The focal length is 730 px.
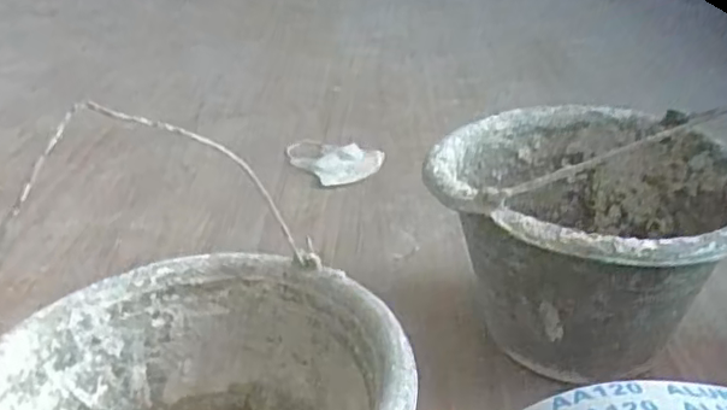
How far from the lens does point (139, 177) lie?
1055mm

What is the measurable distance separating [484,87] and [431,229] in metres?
0.527

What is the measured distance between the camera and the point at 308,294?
48.2cm

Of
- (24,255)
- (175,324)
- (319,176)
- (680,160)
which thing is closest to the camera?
(175,324)

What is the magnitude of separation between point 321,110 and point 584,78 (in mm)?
509

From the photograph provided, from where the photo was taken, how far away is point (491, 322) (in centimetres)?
60.8

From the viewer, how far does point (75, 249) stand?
0.866 metres

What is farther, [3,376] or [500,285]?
[500,285]

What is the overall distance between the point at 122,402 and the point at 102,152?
2.196 feet

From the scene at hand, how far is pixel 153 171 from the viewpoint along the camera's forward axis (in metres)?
1.054

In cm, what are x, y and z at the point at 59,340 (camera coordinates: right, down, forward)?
(-19.3, 8.6, 46.3)

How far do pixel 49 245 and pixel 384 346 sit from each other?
611 mm

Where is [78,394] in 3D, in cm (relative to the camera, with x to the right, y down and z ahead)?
(-18.4, 12.3, 47.1)

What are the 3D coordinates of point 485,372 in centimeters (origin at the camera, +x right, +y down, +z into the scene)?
(10.7, 14.6, 63.0)

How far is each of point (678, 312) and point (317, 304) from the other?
10.71 inches

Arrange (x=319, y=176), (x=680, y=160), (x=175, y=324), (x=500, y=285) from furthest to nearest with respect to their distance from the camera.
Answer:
1. (x=319, y=176)
2. (x=680, y=160)
3. (x=500, y=285)
4. (x=175, y=324)

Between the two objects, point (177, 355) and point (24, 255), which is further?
point (24, 255)

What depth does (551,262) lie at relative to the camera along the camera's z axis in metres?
0.512

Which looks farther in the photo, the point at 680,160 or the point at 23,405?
the point at 680,160

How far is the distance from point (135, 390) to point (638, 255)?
34.6 centimetres

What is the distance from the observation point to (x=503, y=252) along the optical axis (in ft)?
1.783

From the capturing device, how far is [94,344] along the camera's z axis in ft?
1.571

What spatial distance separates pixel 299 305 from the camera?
488 millimetres
